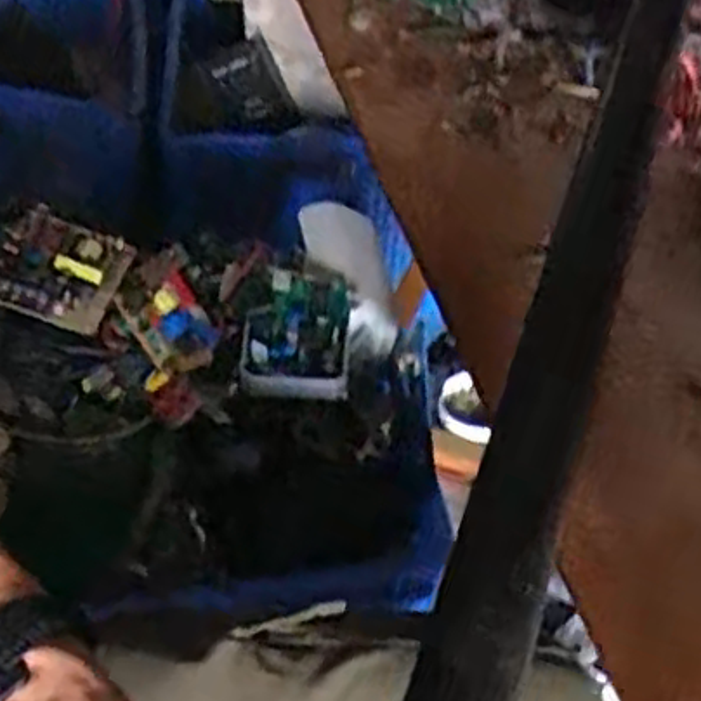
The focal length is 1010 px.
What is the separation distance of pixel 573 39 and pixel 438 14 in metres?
0.099

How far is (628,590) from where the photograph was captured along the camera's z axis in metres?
0.407

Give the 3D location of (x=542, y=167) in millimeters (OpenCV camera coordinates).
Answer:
(117, -110, 624)

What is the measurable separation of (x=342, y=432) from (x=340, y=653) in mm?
367

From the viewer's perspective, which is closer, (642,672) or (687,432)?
(642,672)

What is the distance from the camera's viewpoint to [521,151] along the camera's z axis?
64.2 cm

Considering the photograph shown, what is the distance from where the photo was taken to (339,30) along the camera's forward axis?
75.7 centimetres

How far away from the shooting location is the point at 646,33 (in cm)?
69.9

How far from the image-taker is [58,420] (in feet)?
2.631

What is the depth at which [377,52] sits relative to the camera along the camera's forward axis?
755 millimetres

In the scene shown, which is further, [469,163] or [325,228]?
[325,228]

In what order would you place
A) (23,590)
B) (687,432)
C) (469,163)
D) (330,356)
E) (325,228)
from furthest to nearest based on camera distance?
(325,228) → (330,356) → (469,163) → (687,432) → (23,590)

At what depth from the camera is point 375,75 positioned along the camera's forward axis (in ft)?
2.325

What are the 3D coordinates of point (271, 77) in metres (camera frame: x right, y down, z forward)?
(-0.113, -0.391, 1.520)

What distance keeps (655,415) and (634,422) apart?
10 millimetres

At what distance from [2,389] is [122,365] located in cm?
10.3

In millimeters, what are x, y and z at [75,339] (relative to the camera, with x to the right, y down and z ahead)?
(-213, -7, 796)

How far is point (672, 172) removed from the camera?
2.003 feet

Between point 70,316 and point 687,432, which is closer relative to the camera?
point 687,432

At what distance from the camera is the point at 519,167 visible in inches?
24.83

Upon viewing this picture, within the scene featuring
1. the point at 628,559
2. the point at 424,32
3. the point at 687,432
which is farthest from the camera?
the point at 424,32

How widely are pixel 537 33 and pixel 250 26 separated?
79.5 centimetres

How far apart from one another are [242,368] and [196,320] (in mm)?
56
